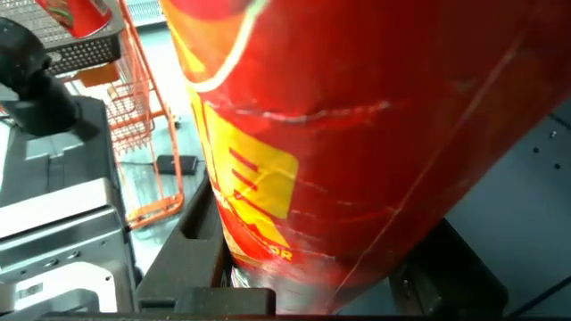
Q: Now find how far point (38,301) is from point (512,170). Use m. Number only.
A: 0.577
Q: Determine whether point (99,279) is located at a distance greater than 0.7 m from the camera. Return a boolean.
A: False
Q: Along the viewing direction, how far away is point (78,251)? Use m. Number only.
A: 0.385
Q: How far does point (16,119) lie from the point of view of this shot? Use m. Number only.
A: 0.433
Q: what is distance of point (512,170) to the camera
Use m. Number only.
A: 0.339
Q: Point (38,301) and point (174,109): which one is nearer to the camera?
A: point (38,301)
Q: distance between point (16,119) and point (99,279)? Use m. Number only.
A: 0.281
